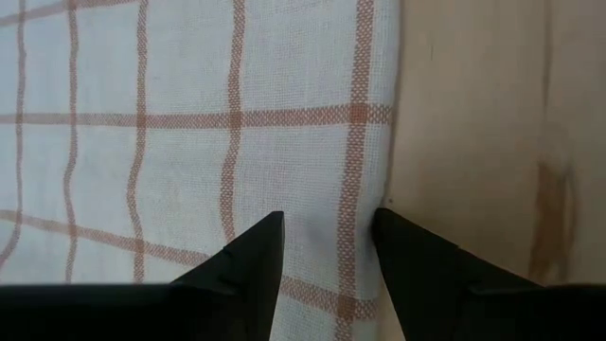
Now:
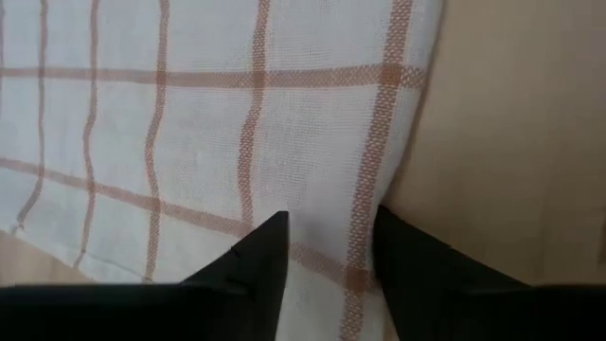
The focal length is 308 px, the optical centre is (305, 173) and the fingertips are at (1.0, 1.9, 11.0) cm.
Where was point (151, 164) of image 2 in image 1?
[134, 205]
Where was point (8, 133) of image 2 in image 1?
out of view
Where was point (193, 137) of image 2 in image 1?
[175, 178]
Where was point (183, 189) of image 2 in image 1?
[167, 229]
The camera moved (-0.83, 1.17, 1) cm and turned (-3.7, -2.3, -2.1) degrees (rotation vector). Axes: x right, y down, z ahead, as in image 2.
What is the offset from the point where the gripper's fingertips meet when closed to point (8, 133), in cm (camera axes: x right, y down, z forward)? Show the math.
In image 1: out of view, so can't triangulate
Estimated depth ≈ 21.5 cm
Right of the camera ≈ -21.0 cm
Down from the camera ≈ -2.9 cm
From the fingertips = (right, down, depth) − fingertips = (-21.0, -2.9, 21.5) − (1.0, 1.9, 11.0) = (-22.0, -4.8, 10.5) cm
Between the fingers? no
